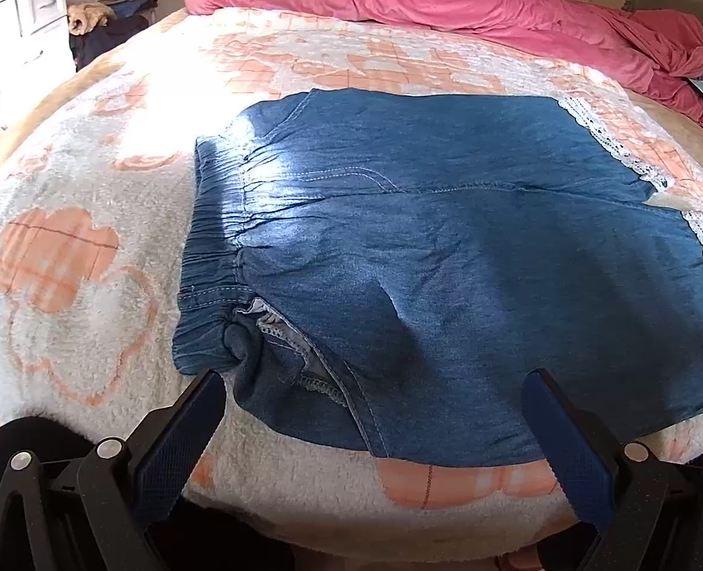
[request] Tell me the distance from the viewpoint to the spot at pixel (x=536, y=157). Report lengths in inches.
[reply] 11.7 inches or so.
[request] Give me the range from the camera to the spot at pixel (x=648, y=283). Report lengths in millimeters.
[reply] The depth is 210 millimeters.
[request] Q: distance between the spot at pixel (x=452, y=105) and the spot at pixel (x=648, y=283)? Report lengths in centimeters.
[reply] Roughly 26.8 centimeters.
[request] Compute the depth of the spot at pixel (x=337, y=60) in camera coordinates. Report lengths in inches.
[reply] 17.5 inches.
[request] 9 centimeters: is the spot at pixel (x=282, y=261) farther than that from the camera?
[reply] yes
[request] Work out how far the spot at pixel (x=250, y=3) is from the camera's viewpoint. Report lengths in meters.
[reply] 0.658 meters from the camera.
